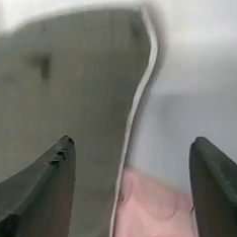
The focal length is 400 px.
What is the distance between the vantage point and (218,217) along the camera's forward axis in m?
0.098

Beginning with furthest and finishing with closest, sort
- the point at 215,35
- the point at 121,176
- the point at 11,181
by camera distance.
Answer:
the point at 121,176
the point at 215,35
the point at 11,181

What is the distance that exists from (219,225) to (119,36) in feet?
0.359

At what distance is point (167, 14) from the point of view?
193mm

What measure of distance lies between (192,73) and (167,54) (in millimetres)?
17

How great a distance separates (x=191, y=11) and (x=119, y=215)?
0.409 feet

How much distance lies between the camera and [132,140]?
0.731ft

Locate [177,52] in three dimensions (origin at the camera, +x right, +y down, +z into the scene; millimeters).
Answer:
(29, -33, 194)

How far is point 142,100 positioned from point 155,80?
0.015 metres

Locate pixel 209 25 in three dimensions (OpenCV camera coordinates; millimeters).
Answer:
(42, -43, 181)

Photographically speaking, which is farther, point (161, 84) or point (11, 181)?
point (161, 84)

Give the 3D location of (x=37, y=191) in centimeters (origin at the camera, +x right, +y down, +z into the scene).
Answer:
(-1.8, 1.7, 9.5)

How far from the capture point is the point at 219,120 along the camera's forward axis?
0.187 metres

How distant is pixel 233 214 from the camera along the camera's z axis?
0.270 feet

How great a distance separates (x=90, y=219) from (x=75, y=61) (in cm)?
9.0

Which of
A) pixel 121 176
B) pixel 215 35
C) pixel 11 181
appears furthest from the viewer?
pixel 121 176

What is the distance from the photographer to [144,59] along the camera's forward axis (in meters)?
0.192

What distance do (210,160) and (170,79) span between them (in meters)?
0.090

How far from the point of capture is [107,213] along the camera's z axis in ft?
0.753

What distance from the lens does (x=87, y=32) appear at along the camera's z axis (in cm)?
18.4

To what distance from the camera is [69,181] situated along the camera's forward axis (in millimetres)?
135

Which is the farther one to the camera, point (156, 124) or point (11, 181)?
point (156, 124)

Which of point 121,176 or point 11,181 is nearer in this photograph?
point 11,181
